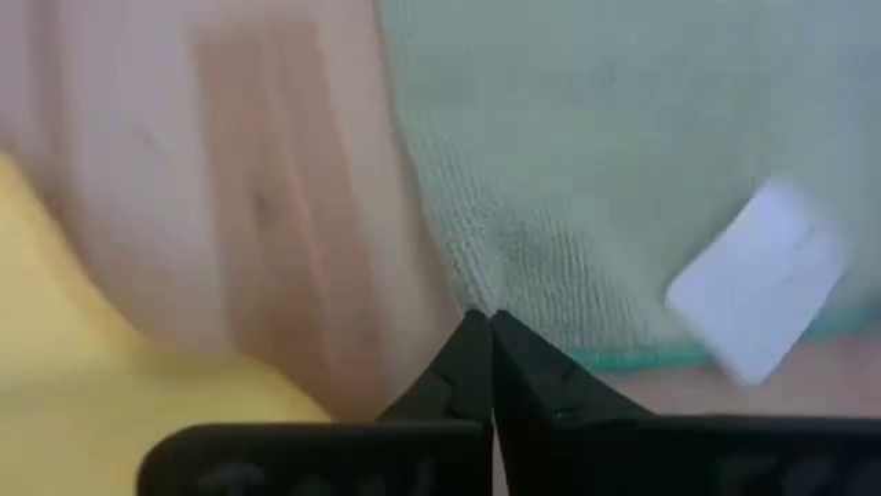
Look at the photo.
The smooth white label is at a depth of 128 mm.
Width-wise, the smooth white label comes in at 36 mm.
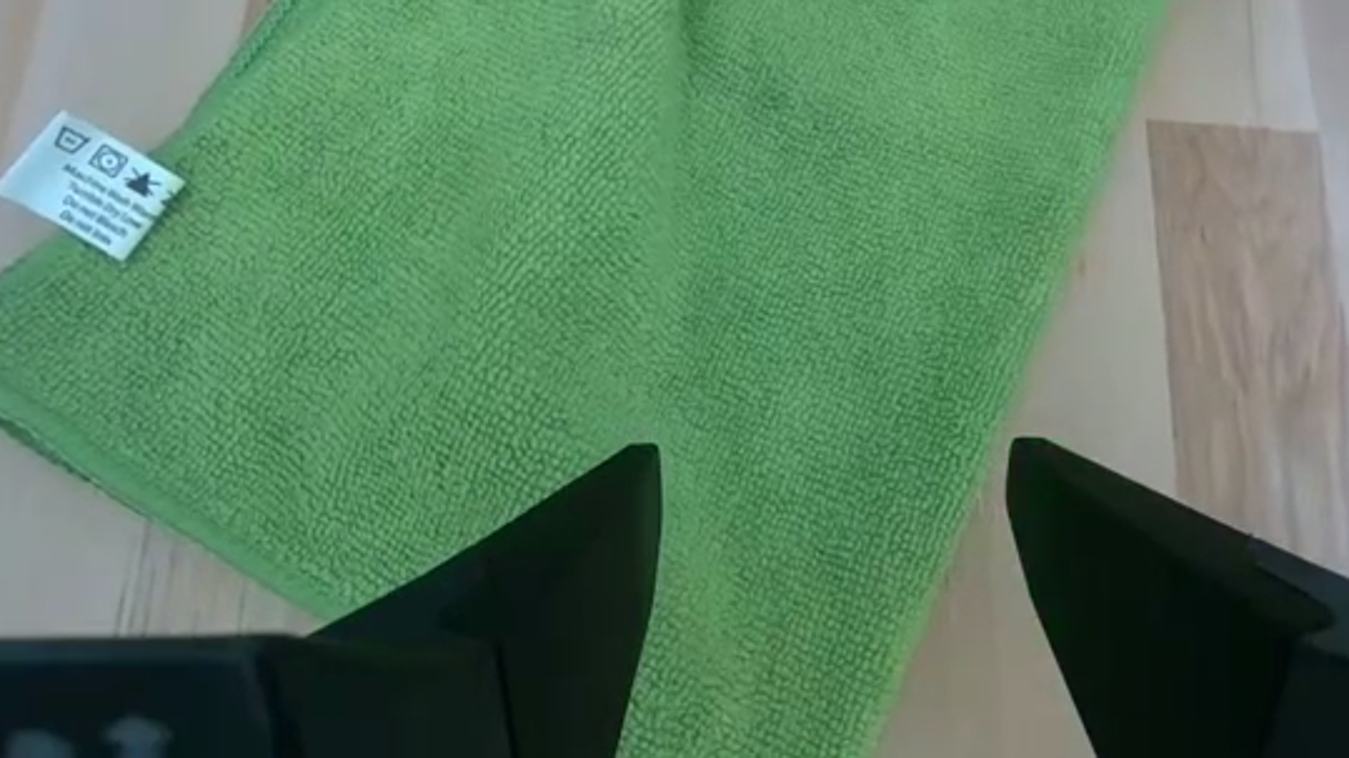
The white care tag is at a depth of 171 mm.
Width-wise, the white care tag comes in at 22 mm.
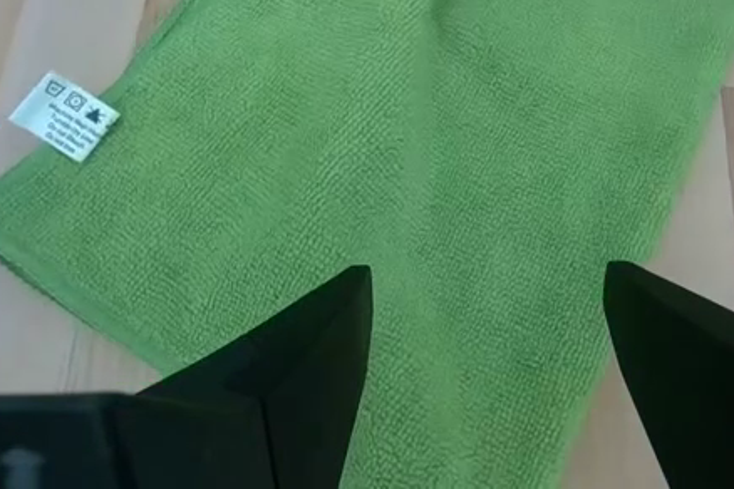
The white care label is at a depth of 183 mm.
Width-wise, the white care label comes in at 21 mm.
